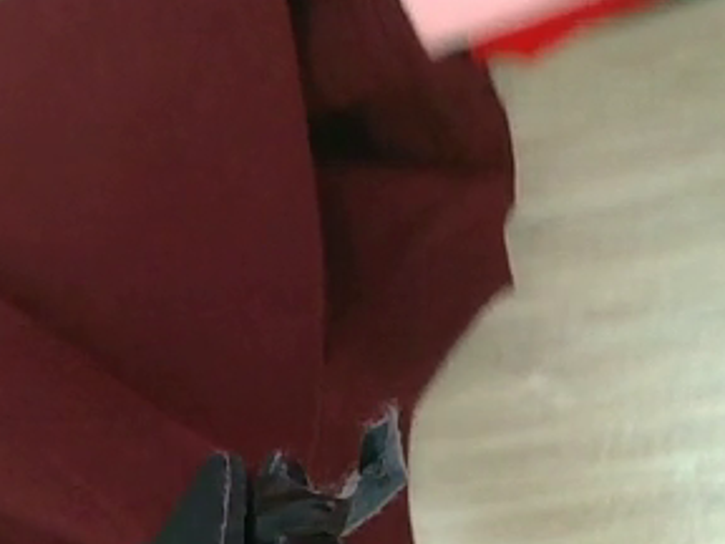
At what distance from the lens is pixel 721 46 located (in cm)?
22.9

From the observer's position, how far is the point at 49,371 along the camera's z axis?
9.50 inches

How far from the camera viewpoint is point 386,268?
0.233 meters

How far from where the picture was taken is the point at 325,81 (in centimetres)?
23.6

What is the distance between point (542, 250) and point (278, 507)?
13.2 cm

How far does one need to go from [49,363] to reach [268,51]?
0.093 m

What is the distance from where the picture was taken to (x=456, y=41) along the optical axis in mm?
201

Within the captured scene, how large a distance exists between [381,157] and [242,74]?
0.124ft

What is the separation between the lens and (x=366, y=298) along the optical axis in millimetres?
234

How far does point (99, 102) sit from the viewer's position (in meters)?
0.239

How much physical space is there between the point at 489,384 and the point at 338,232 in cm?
5.1

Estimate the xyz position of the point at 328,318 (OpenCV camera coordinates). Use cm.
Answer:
(-0.8, 1.1, 23.4)

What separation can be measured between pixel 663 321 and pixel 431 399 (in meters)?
0.055

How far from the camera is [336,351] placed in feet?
0.768

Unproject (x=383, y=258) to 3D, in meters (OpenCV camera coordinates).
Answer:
(0.005, -0.003, 0.233)

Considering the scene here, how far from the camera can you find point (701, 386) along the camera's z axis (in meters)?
0.228

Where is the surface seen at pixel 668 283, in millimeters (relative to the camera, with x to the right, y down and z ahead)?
(68, 3, 230)

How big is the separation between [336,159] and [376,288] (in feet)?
0.105
